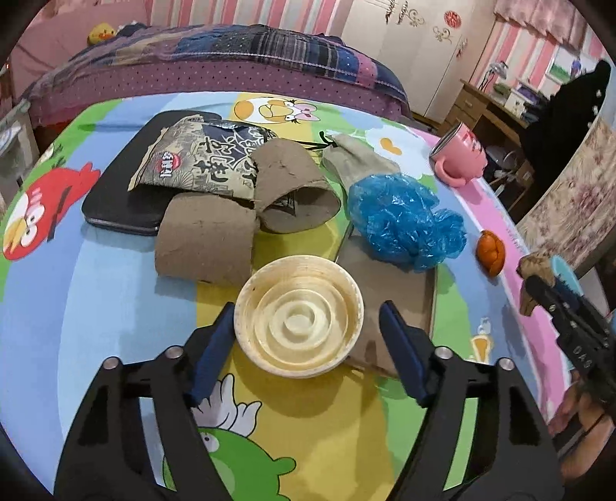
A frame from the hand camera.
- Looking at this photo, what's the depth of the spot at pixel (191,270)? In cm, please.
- 11.4 centimeters
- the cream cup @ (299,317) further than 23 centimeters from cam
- no
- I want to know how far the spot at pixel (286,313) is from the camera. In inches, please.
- 4.2 inches
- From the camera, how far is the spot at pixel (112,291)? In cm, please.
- 10.3 centimeters
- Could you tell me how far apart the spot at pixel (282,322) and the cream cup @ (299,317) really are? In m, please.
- 0.008 meters
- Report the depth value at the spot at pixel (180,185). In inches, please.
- 5.0 inches
